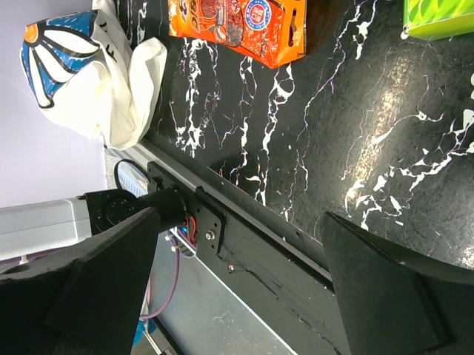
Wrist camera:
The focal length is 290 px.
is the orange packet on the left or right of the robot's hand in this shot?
Right.
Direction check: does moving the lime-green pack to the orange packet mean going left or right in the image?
Left.
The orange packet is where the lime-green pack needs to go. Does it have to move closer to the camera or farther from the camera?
Farther.
